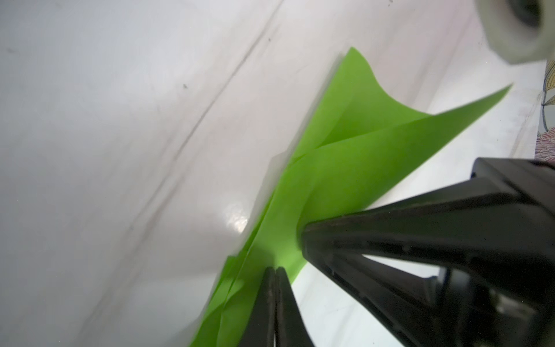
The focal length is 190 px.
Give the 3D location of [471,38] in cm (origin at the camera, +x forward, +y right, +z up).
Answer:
(16.5, 16.8, 10.4)

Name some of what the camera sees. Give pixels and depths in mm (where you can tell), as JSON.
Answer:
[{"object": "half-folded paper", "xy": [345, 168]}, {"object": "worktop", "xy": [120, 150], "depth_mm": 61}]

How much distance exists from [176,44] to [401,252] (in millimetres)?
101

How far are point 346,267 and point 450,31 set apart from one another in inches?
7.08

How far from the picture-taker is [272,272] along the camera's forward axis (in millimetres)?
87

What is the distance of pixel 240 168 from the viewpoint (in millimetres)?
82

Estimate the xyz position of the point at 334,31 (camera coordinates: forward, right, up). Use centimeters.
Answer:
(9.4, 2.9, 6.2)

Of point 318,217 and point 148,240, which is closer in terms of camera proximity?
point 148,240

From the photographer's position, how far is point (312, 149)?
0.317ft

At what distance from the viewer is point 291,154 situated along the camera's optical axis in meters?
0.09

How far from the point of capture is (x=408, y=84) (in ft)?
0.42

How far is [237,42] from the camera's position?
7.3 centimetres

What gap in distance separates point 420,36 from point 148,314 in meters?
0.20

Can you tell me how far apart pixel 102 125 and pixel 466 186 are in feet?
0.42

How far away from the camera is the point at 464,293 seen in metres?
0.06

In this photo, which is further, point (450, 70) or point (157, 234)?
point (450, 70)

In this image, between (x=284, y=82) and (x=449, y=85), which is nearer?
(x=284, y=82)

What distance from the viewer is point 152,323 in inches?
2.92
